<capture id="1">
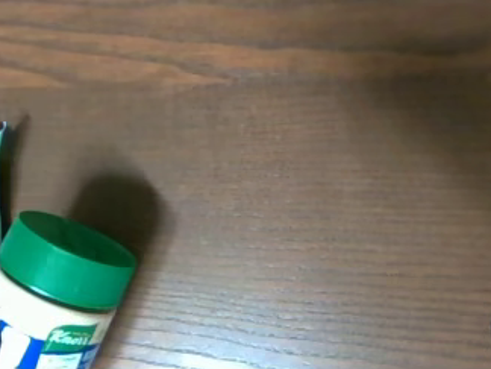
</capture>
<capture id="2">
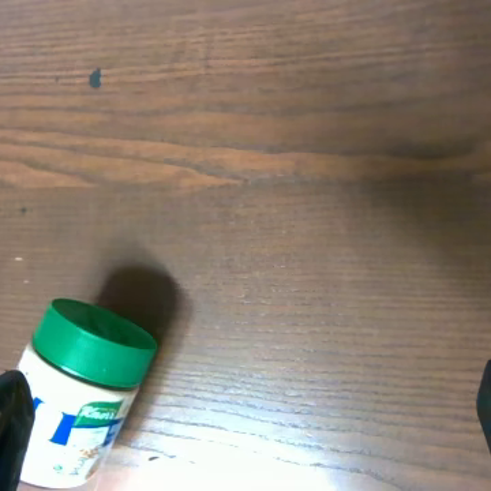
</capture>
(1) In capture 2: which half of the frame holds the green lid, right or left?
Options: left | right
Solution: left
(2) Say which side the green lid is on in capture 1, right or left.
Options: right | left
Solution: left
